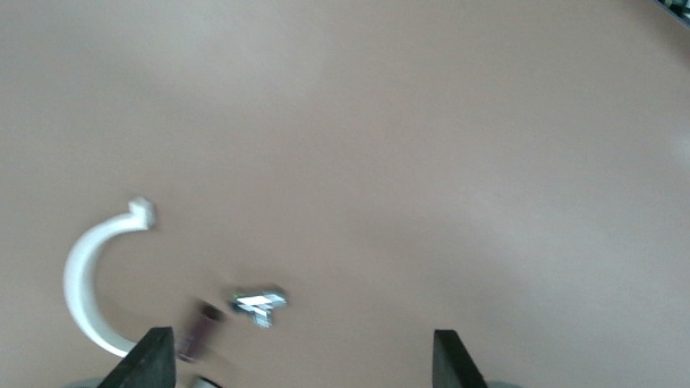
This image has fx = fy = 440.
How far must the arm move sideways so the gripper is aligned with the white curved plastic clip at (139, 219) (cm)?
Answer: 19.8 centimetres to the left
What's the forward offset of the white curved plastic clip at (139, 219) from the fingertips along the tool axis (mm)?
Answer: approx. 312 millimetres
